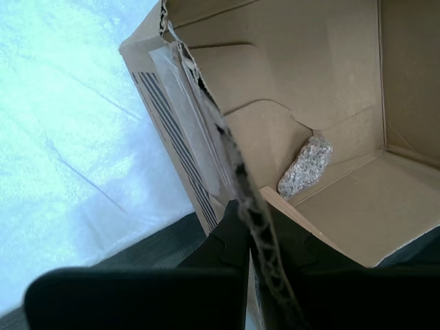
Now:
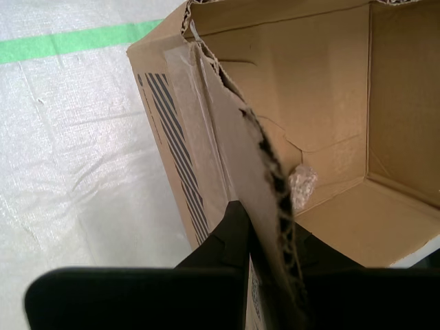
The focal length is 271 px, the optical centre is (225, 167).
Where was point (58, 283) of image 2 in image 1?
on the gripper
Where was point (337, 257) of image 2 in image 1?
on the gripper
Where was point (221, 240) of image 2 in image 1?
on the gripper
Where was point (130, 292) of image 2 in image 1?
on the gripper
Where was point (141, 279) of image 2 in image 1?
on the gripper
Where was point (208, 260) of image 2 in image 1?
on the gripper
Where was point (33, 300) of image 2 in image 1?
on the gripper
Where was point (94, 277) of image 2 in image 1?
on the gripper
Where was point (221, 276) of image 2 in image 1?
on the gripper
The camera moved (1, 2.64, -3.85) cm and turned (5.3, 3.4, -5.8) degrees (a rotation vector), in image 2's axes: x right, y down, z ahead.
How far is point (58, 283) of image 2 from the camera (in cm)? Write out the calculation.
Match in image 1: it moves with the camera, so can't triangulate
Depth by eye ≈ 3.4 cm
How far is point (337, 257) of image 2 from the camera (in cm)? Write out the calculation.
Match in image 1: it moves with the camera, so can't triangulate
Depth by eye ≈ 6.2 cm
